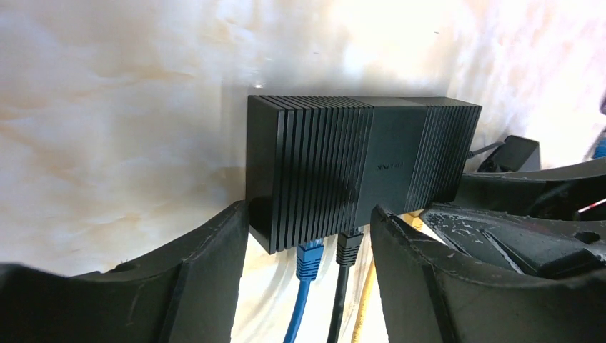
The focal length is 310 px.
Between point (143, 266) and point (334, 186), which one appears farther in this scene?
point (334, 186)

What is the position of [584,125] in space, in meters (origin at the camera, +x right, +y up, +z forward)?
(0.335, 0.056, 0.370)

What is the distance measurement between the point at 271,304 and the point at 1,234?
0.437 ft

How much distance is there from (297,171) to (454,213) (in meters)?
0.108

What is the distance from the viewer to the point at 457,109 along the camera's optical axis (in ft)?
0.578

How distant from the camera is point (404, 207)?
0.593ft

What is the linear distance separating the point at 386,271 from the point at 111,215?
0.110 meters

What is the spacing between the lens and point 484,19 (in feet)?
0.655

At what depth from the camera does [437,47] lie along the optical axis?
186 mm

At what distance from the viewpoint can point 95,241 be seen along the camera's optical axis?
122mm

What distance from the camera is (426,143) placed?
6.75 inches

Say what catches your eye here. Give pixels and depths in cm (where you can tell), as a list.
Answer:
- pale marbled bench (107, 86): 10.6 cm
- yellow cable (365, 300)
- ribbed flat black switch box (357, 171): 14.9 cm

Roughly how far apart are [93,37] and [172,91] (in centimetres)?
2.9

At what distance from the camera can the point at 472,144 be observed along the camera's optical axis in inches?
9.77

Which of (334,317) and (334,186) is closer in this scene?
(334,186)

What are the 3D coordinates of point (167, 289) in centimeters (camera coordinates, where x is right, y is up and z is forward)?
(-3.0, -2.5, 6.5)

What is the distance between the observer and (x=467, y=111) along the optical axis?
181mm

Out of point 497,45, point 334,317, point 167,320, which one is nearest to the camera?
point 167,320
